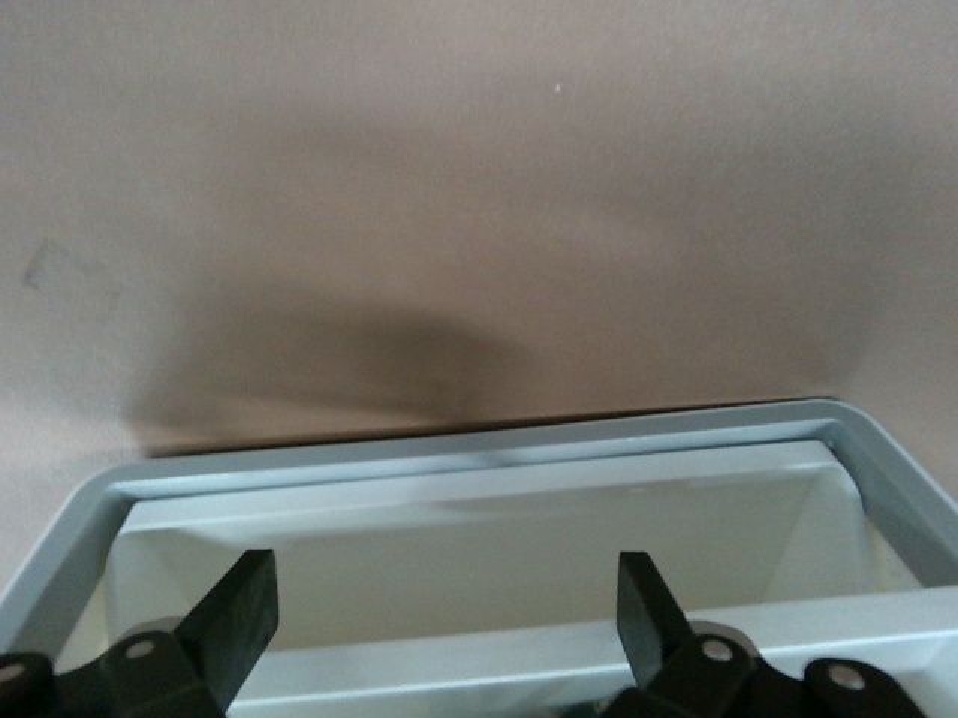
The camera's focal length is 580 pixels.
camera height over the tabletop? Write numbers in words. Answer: sixteen centimetres
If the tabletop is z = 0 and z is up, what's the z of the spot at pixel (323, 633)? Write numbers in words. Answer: three centimetres
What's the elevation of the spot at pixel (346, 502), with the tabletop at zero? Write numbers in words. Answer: three centimetres
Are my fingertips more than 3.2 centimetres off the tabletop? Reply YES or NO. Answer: YES
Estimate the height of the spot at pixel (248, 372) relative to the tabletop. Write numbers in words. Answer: zero centimetres
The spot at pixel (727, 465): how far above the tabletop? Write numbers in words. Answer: two centimetres
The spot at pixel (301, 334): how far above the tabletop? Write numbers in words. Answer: zero centimetres
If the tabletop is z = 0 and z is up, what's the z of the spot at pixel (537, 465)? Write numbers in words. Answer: two centimetres
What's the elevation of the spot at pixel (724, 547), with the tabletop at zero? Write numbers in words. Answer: two centimetres
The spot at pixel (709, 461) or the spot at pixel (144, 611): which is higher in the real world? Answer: the spot at pixel (144, 611)
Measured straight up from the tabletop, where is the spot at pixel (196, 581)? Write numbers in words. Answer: three centimetres
